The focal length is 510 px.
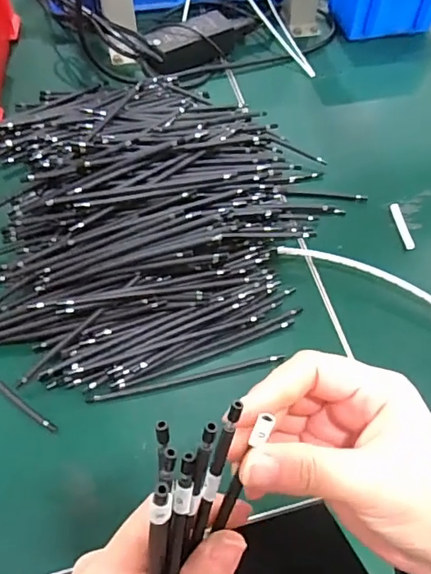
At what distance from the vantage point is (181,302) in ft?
1.369

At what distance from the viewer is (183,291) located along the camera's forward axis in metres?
0.421

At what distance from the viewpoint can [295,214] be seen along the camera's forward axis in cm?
51.1

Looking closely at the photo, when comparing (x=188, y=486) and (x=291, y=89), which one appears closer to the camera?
(x=188, y=486)

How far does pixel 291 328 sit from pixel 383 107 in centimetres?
34.1

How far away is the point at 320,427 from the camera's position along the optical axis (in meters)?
0.243

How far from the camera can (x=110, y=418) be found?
0.393 metres

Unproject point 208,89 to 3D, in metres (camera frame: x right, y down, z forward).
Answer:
(-0.008, -0.234, 0.611)

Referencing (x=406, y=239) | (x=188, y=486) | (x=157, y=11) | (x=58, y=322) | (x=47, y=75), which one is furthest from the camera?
(x=157, y=11)

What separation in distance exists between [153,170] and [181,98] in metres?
0.172

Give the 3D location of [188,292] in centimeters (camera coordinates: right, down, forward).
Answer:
(-2.2, 0.5, 42.1)

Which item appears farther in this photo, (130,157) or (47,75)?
(47,75)

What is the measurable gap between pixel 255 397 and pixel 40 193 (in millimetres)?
315

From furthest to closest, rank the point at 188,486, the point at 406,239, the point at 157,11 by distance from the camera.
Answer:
the point at 157,11 → the point at 406,239 → the point at 188,486

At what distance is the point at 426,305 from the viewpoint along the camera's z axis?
44.1 centimetres

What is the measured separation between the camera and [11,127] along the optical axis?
54.7 centimetres

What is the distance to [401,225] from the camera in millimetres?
503

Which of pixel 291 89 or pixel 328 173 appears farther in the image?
pixel 291 89

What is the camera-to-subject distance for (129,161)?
43.5 cm

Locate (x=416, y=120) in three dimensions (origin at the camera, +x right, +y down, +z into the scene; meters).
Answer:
(0.239, -0.196, 0.598)

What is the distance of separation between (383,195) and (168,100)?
25.4cm

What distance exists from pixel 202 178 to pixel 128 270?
0.099 meters

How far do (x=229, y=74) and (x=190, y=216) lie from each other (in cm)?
30.8
